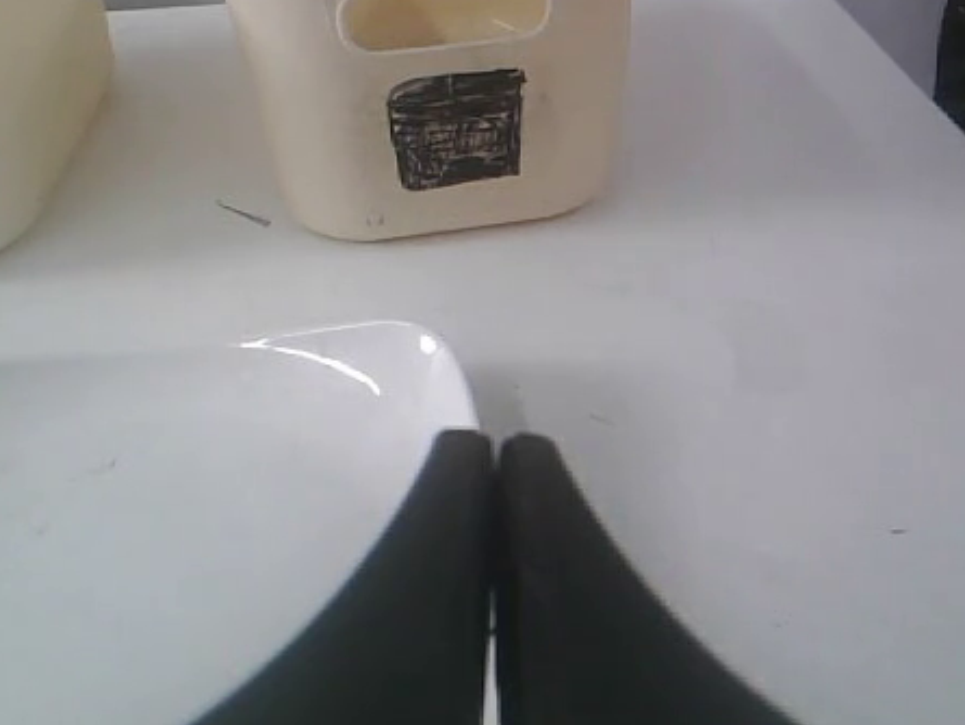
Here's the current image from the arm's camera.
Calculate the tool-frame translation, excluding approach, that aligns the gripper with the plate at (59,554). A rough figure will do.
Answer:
5 in left; 6 in down
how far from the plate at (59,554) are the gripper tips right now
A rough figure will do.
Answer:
10 in
